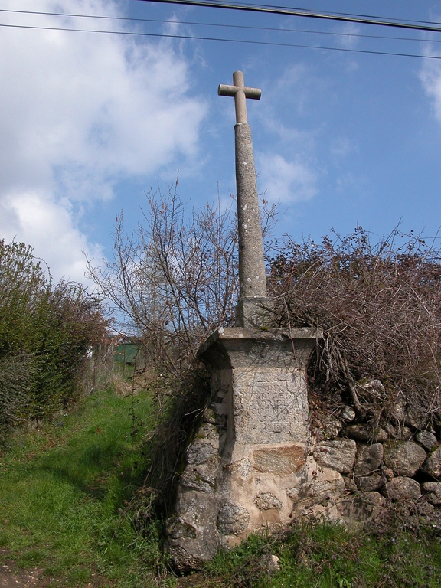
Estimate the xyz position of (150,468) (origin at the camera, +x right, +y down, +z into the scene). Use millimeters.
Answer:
(-676, 1680, 4418)

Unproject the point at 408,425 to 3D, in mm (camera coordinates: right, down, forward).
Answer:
(1595, 1115, 3887)

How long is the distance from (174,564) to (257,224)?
2894 mm

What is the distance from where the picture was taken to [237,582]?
3188mm

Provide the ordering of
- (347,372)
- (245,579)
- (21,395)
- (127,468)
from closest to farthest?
(245,579) → (347,372) → (127,468) → (21,395)

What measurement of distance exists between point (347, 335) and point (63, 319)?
8868 mm

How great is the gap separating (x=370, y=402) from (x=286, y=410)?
798 mm

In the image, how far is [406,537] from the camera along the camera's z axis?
3400 millimetres

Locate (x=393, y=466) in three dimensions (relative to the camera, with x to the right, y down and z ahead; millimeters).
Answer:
(1416, 1409, 3738)

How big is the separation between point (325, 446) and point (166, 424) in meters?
1.64

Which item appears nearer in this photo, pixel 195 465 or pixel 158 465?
pixel 195 465

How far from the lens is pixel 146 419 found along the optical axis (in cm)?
688

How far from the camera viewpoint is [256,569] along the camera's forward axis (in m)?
3.20

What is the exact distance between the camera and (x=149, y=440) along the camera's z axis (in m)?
5.00

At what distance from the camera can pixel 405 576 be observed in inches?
122

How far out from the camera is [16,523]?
4.70 m

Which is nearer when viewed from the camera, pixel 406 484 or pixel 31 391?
pixel 406 484

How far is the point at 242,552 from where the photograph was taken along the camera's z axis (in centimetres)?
338

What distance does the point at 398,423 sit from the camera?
3820 mm

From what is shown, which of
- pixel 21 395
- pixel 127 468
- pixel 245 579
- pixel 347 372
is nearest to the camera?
pixel 245 579

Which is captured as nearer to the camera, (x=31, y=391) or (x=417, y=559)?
(x=417, y=559)

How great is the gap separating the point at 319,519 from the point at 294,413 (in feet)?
2.66

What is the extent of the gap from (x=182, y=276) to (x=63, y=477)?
10.5ft
